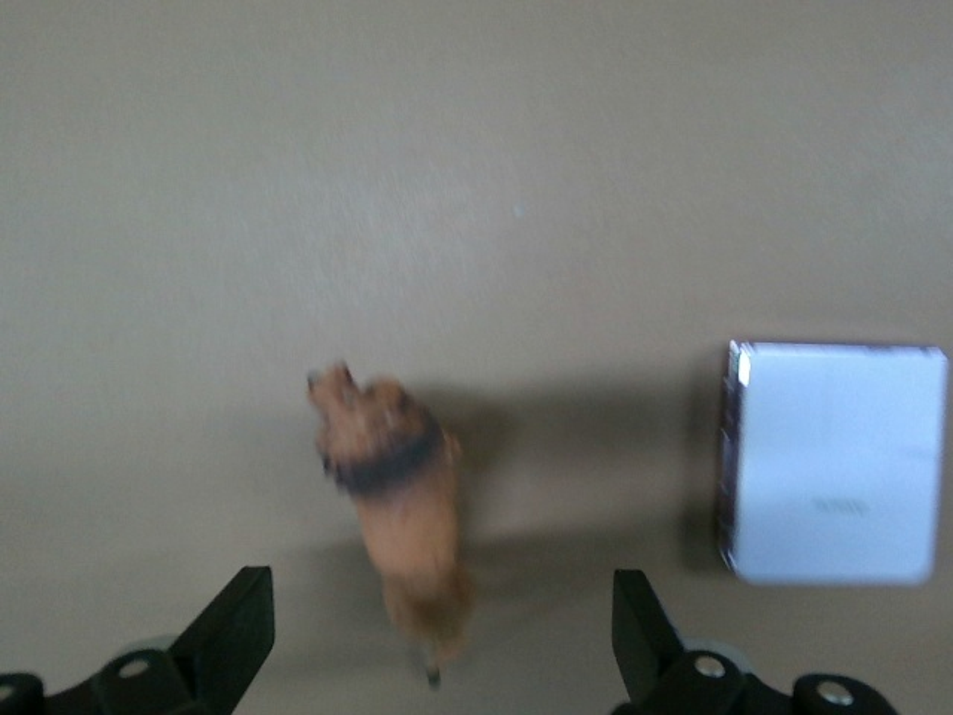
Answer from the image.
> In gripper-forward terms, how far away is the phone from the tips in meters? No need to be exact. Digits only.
0.05
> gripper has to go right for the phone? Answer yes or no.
Yes.
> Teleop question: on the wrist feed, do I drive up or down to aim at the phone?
up
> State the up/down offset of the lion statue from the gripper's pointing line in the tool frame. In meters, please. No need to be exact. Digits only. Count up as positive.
+0.02
